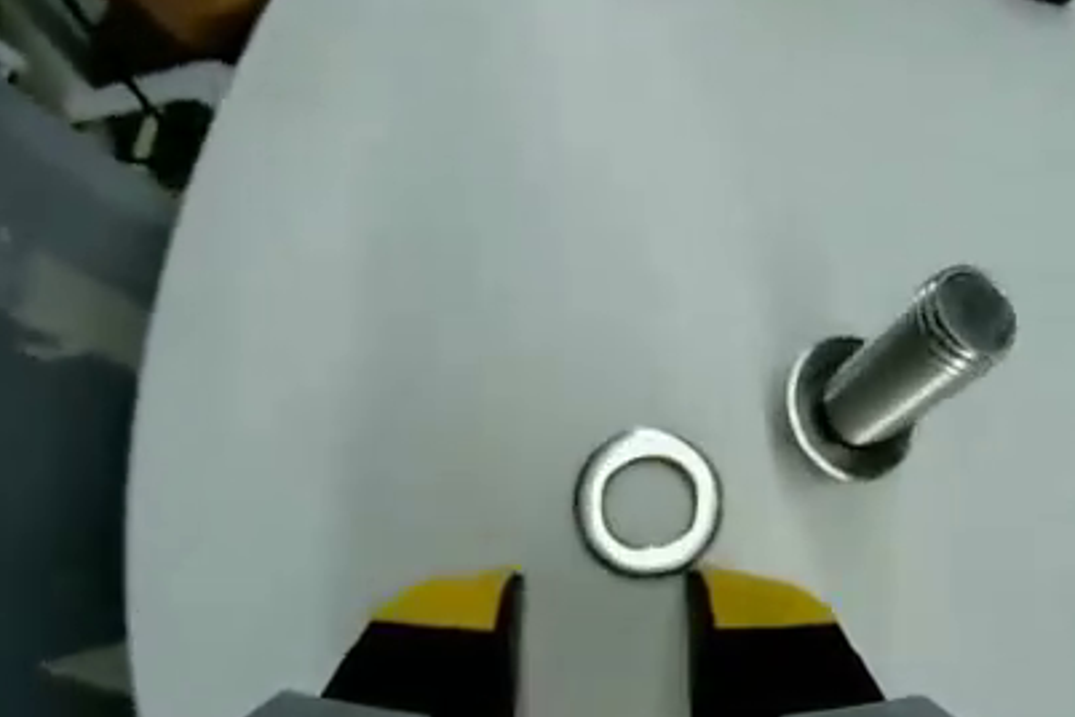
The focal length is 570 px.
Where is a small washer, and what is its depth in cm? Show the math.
Position in the image: (645, 445)
Endpoints: (595, 555), (697, 453)
Apparent size = sqrt((697 - 595)^2 + (555 - 453)^2) = 144 px
Physical size: about 3.5 cm
Distance = focal length * physical size / apparent size = 570 * 3.5 / 144 = 13.9 cm
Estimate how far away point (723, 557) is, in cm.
12.6
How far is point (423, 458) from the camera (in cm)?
13.8
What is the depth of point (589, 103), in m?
0.190
